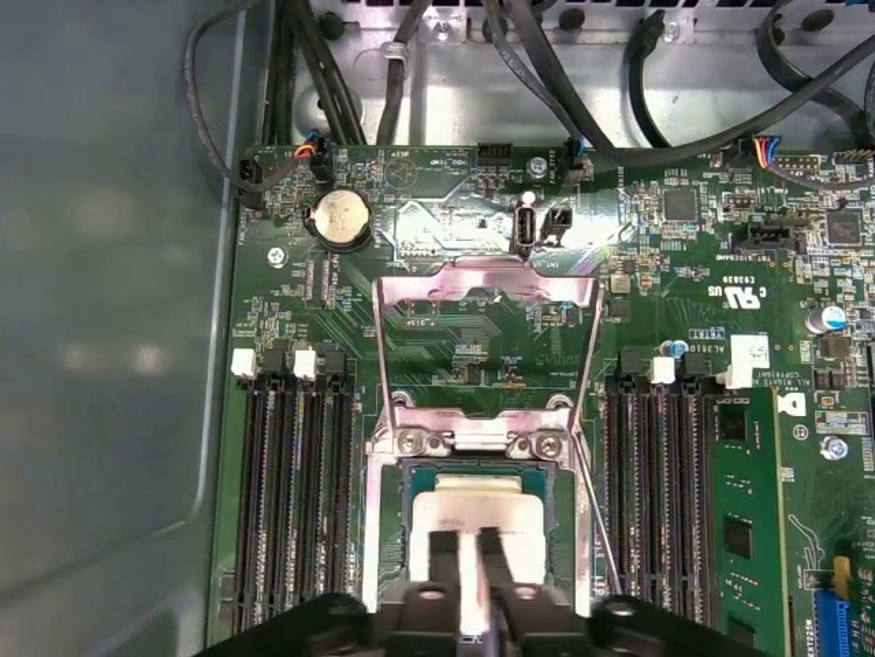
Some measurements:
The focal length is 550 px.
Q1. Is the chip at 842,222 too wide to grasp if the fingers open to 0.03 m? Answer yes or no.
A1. No.

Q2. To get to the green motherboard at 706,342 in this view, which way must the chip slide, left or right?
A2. Left.

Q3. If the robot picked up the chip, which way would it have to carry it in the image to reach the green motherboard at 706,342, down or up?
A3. Down.

